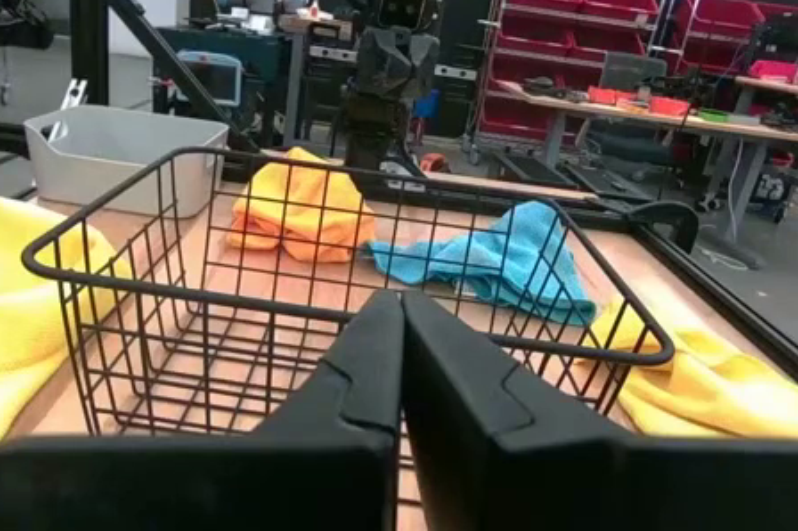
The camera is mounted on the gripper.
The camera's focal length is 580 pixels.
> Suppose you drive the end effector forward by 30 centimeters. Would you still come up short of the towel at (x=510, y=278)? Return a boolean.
True
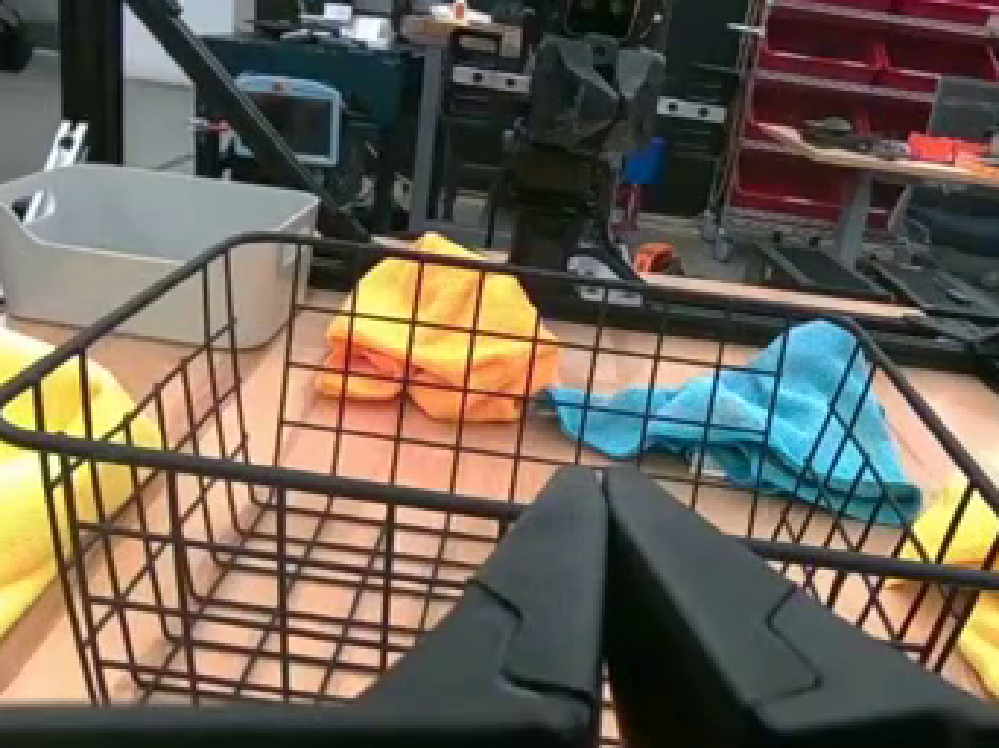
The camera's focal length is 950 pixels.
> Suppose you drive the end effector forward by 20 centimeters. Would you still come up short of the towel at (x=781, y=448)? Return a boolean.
True
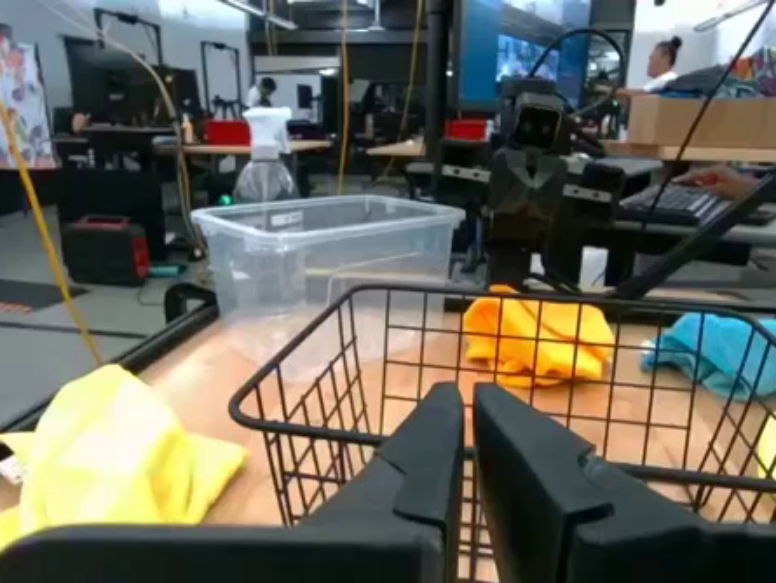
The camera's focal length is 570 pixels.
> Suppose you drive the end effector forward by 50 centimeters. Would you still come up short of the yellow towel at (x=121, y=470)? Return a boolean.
False
